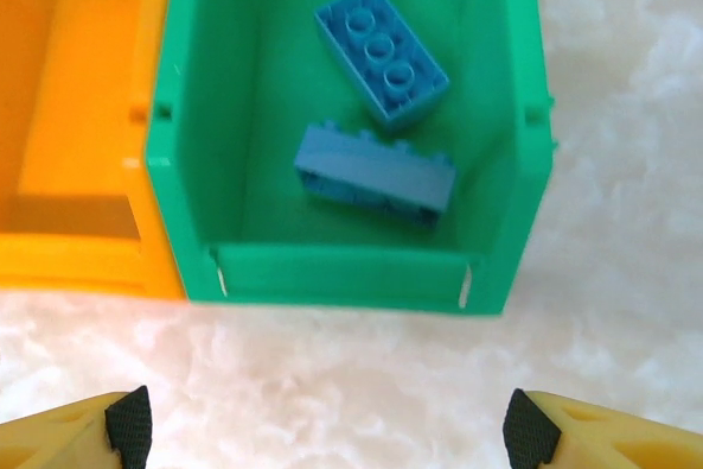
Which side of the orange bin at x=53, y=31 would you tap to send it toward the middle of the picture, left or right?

left

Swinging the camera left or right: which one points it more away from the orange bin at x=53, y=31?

right

